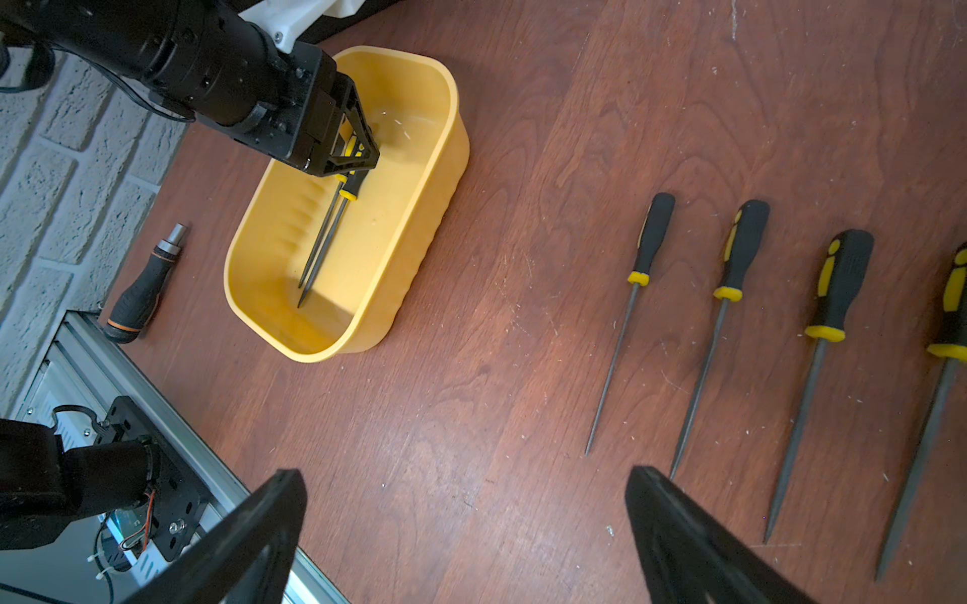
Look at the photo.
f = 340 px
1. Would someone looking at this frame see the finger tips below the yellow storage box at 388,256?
Yep
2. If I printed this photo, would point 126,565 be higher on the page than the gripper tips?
Nope
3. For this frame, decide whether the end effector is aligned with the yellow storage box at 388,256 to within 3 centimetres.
Nope
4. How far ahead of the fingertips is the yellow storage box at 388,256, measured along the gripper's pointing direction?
16.8 centimetres
